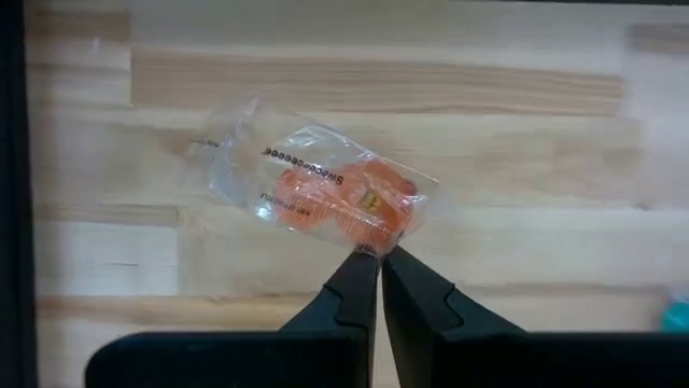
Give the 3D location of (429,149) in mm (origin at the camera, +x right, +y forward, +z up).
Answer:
(38, 163, 22)

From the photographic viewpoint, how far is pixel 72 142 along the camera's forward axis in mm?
159

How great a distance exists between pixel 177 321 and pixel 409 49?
6.63 inches

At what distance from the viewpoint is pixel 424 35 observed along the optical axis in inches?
6.29

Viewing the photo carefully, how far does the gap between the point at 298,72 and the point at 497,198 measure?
0.362 ft

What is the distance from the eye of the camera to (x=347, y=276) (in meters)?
0.080

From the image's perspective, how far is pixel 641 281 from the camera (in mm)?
169

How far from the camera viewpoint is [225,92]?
0.523 feet

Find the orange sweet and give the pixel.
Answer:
(371, 235)

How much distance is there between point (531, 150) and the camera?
0.164 meters

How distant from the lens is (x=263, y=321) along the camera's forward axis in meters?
0.166

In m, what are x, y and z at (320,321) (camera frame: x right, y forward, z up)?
(-0.005, 0.061, -0.022)

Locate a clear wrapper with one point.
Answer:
(323,189)

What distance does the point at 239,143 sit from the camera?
6.33 inches

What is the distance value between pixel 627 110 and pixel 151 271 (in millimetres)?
238

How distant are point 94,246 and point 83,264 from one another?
1.0cm
